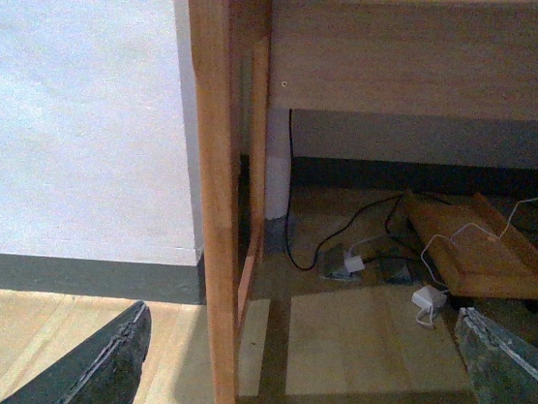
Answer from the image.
How far is the desk leg at pixel 213,214 displaced sideways from the gripper fingers?
left 2.8 in

Along the viewing direction, how far away is the desk leg at pixel 213,214?
roughly 17.2 in

